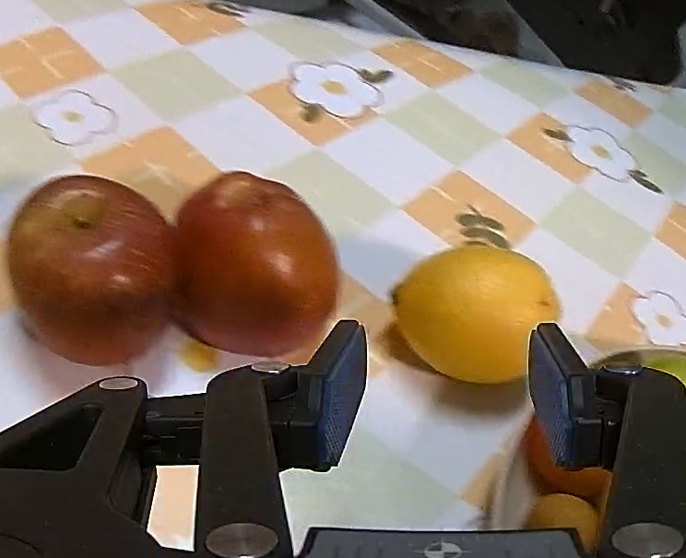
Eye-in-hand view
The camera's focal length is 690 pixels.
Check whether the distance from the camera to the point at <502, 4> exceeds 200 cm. no
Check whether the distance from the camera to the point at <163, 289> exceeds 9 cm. yes
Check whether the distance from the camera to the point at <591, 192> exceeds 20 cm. yes
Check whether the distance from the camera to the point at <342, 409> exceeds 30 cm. no
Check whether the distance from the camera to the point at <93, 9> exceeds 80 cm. no
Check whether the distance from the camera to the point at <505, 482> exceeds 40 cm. no
